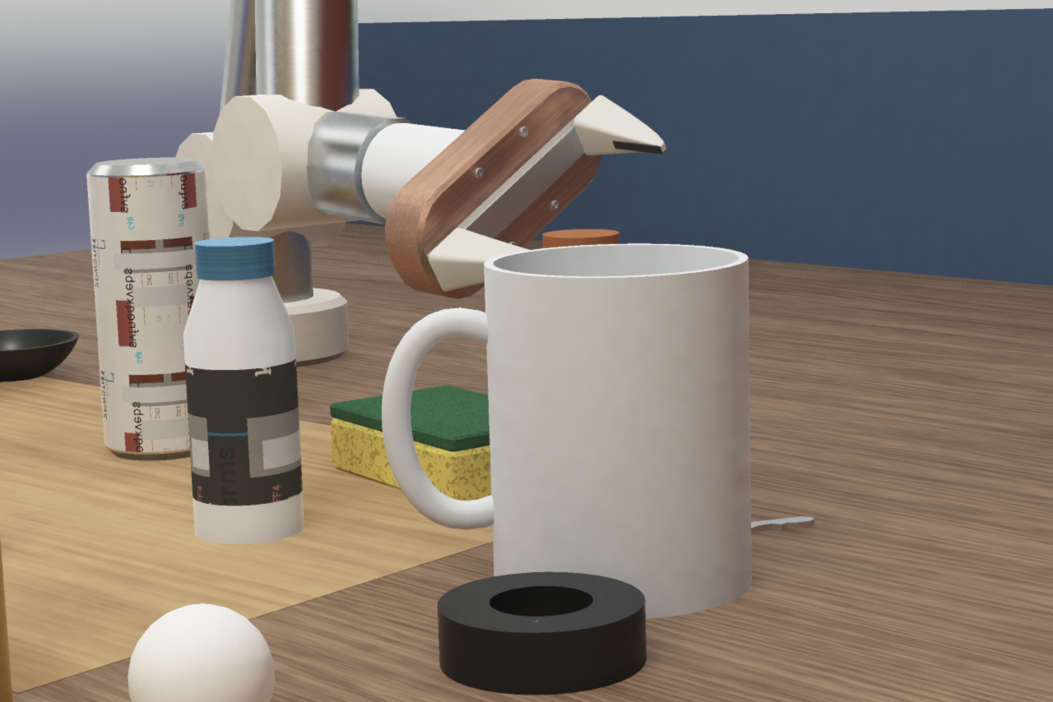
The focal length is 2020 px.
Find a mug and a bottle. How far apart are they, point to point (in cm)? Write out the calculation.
Mug: at (605, 418), depth ≈ 65.0 cm
Bottle: at (242, 397), depth ≈ 75.8 cm
Gap across the image ≈ 13.2 cm
Depth gap = 75.8 − 65.0 = 10.8 cm
Distance = √(gap across the image² + depth gap²) = √(13.2² + 10.8²) = 17.1 cm
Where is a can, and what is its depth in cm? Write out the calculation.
Pixel: (145, 297)
Edge pixels: (145, 157), (164, 459)
Size in pixels = √((164 − 145)² + (459 − 157)²) = 303 px
Real size ≈ 13.6 cm
Distance from the camera = focal length × real size / size in pixels = 2020 × 13.6 / 303 = 90.7 cm
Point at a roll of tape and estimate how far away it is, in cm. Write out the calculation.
Pixel: (542, 644)
Edge pixels: (439, 635), (645, 631)
Size in pixels = √((645 − 439)² + (635 − 631)²) = 206 px
Real size ≈ 6.2 cm
Distance from the camera = focal length × real size / size in pixels = 2020 × 6.2 / 206 = 60.8 cm
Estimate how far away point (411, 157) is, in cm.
98.6
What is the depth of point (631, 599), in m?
0.618
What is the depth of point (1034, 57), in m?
1.359
